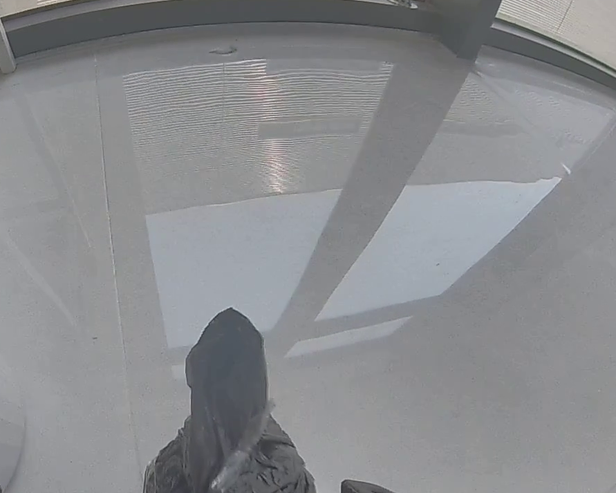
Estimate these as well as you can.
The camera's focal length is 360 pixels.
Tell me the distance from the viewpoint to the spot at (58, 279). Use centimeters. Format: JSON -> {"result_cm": 28.5}
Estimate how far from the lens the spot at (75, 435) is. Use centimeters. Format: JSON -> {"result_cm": 21.2}
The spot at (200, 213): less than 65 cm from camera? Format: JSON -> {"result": true}
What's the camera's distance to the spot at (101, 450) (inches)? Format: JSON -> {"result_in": 8.4}
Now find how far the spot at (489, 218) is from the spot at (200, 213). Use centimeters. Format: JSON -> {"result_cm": 37.8}
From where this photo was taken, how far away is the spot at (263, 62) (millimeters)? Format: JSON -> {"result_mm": 603}
